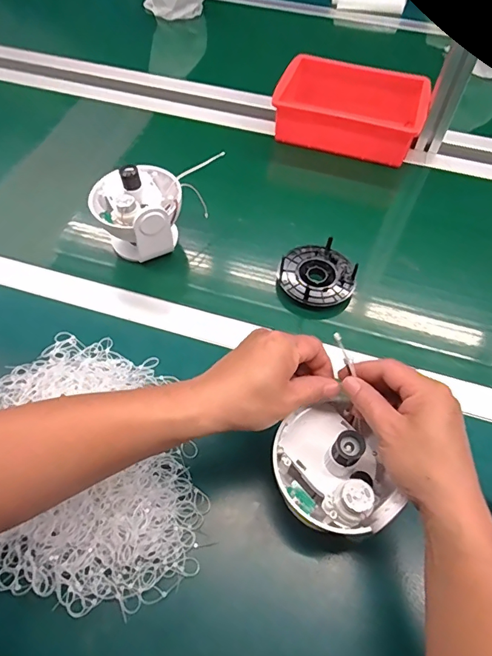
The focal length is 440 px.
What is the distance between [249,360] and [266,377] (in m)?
0.020

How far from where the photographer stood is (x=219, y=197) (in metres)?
0.843

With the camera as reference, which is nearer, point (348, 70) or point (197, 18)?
point (348, 70)

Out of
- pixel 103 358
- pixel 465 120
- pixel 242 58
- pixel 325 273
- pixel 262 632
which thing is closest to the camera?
pixel 262 632

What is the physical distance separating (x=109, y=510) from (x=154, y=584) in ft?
0.248

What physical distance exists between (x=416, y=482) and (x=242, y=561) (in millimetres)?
187

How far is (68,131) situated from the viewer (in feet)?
2.486

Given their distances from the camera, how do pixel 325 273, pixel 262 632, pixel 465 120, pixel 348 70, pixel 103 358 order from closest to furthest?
1. pixel 262 632
2. pixel 103 358
3. pixel 325 273
4. pixel 348 70
5. pixel 465 120

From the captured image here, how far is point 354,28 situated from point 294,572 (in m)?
1.207

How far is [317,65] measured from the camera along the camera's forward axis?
782 mm

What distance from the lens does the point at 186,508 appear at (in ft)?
1.389

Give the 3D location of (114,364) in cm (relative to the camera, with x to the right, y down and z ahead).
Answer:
(-15.0, 4.2, 50.4)

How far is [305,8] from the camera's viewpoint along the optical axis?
3.545 feet

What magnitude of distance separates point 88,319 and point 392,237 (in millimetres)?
616

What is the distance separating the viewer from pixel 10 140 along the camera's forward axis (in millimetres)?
774

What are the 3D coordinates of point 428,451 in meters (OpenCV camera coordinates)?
(0.130, 0.088, 0.312)

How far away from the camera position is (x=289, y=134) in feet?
2.446

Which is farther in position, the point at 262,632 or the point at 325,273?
the point at 325,273

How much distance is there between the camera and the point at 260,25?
1.090m

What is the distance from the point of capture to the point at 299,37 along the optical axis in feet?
3.659

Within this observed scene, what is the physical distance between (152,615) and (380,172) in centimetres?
73.8

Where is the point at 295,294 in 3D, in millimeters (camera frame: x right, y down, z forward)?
(64, -42, 564)

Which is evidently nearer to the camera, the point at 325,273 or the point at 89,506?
the point at 89,506
